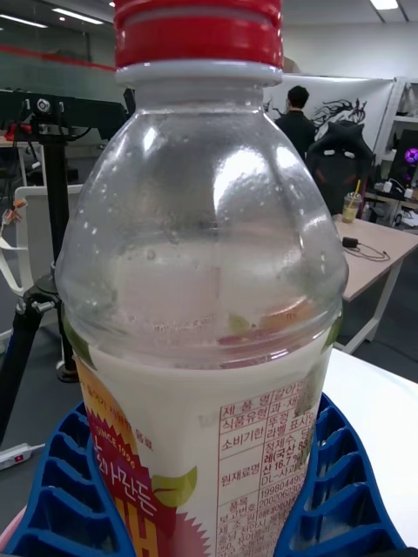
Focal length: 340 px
In camera coordinates, the surface at 310,114 has a depth of 5.32 m.
In camera coordinates, the surface at 338,54 has a depth of 5.62 m.
In camera coordinates, the surface at 360,120 has a depth of 5.01 m.
